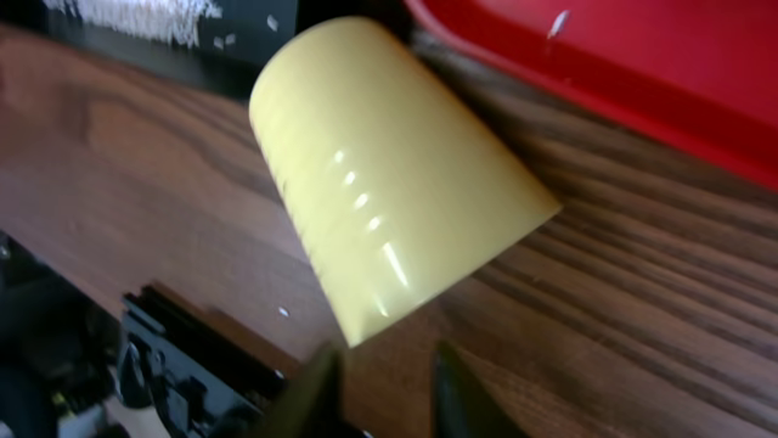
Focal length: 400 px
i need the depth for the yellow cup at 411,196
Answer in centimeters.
The yellow cup at 411,196 lies at roughly 9.7 centimeters from the camera.
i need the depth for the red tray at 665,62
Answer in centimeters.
The red tray at 665,62 lies at roughly 11.0 centimeters from the camera.
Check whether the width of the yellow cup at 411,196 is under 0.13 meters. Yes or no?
yes
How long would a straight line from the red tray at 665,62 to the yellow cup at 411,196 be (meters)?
In the real scene, the red tray at 665,62 and the yellow cup at 411,196 are separated by 0.083 meters, point to point.
